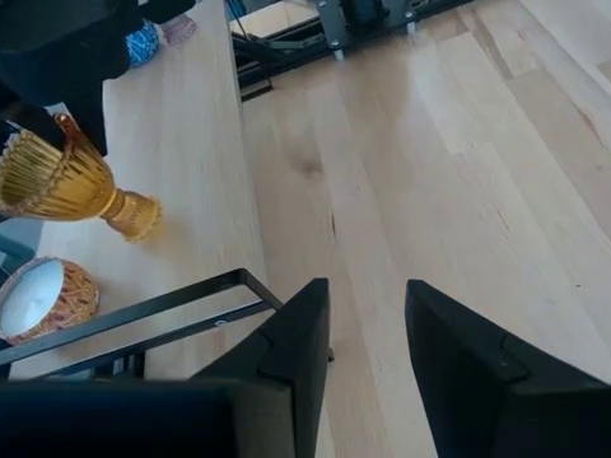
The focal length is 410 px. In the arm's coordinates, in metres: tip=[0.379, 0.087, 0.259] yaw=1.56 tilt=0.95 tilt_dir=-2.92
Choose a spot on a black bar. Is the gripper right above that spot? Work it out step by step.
Black bar: at (260, 305)
Where the gripper would land: (447, 421)
Error right in the image ≈ -0.100 m
Error up in the image ≈ 0.055 m
Image right, in the arm's axes = (cos(yaw), sin(yaw)) = (cos(1.56), sin(1.56)) = (0.011, 1.000)
Image up, in the arm's axes = (-sin(yaw), cos(yaw)) = (-1.000, 0.011)
Move = error right * image right + error up * image up = -0.100 * (0.011, 1.000) + 0.055 * (-1.000, 0.011) = (-0.056, -0.099) m
New position = tip + move = (0.379, 0.087) + (-0.056, -0.099) = (0.323, -0.012) m
Distance to move = sqrt((-0.056)^2 + (-0.099)^2) = 0.114 m
Lined up (within 0.02 m)? 0.114 >= 0.02, so no
